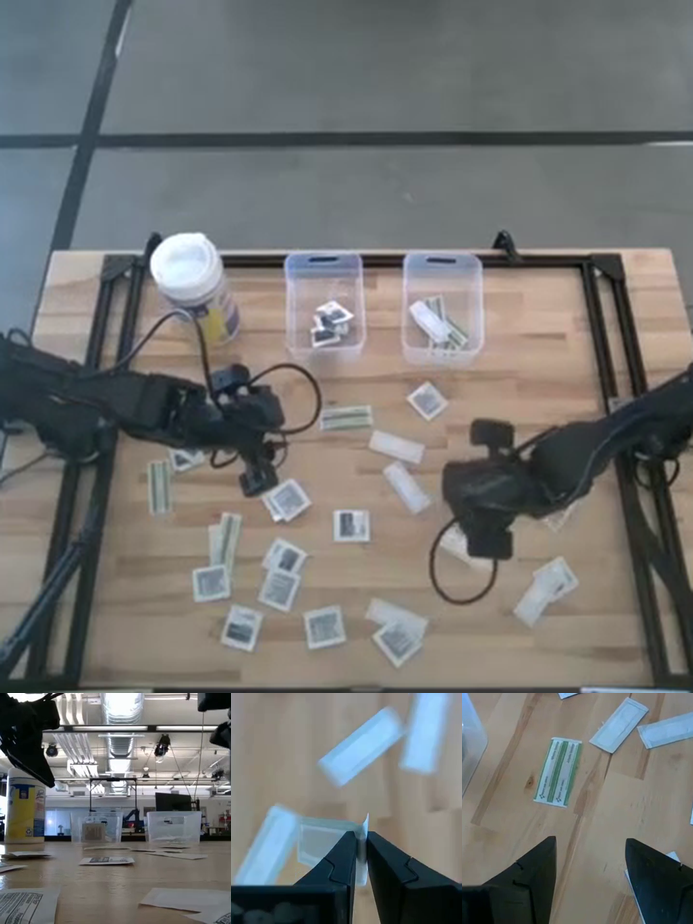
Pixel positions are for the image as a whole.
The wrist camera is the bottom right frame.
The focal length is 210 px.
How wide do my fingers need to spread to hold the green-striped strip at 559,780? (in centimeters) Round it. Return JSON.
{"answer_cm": 4}
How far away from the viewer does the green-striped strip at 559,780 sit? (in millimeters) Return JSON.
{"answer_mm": 247}
